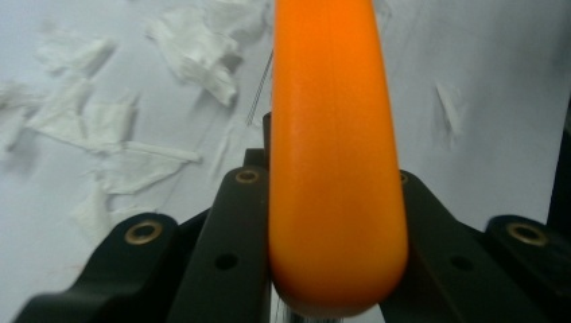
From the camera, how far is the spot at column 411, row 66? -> approx. 19.2cm
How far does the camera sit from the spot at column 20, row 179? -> approx. 17.0cm
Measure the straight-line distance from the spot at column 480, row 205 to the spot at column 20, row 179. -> approx. 26.7cm
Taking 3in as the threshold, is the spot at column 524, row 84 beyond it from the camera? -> yes
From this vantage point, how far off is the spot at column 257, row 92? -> approx. 18.5cm
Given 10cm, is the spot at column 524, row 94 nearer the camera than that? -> no
